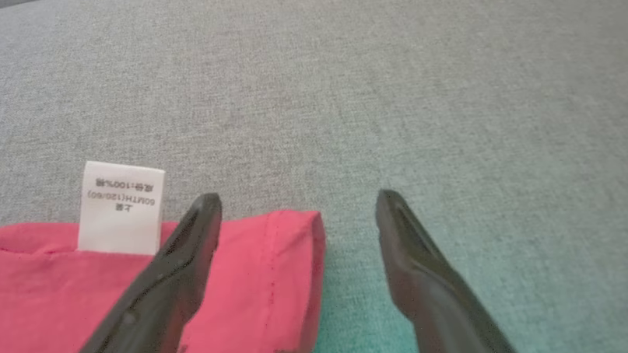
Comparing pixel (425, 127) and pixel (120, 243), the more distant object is pixel (425, 127).
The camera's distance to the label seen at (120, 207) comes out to 4.8 inches.
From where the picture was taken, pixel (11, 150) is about 6.5 inches away.
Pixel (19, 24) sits 9.4 inches from the camera.
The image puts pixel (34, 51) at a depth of 8.4 inches.
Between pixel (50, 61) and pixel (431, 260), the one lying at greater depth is pixel (50, 61).
